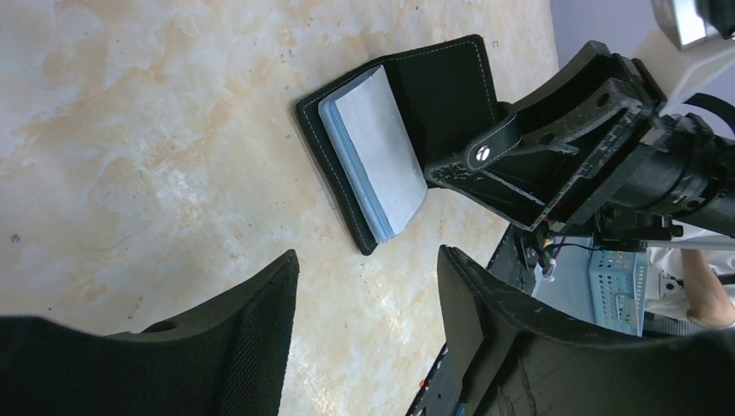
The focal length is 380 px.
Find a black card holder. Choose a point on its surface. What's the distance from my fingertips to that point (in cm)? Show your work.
Where the fingertips would meet: pixel (373, 256), depth ≈ 14.9 cm
Black card holder: pixel (439, 78), depth ≈ 23.7 cm
Ahead = object depth - fingertip depth = 23.7 - 14.9 = 8.8 cm
Right of the fingertips ≈ 4.2 cm
Down from the fingertips ≈ -10.1 cm
Straight-line distance = sqrt(ahead^2 + right^2 + down^2) = sqrt(8.8^2 + 4.2^2 + (-10.1)^2) = 14.0 cm
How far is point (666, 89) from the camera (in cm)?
18.6
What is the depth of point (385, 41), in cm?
26.5
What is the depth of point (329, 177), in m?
0.22
